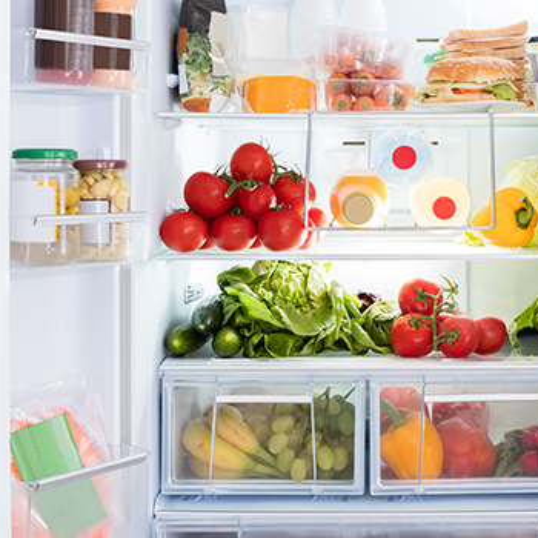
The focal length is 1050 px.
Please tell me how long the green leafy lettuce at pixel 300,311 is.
0.28 m
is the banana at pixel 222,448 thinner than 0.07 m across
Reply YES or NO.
YES
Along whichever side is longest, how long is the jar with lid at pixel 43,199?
0.14 m
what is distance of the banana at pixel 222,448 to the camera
1.64 m
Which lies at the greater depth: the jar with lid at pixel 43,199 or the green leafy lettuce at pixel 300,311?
the green leafy lettuce
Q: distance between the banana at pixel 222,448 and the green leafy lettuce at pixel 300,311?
0.25 m
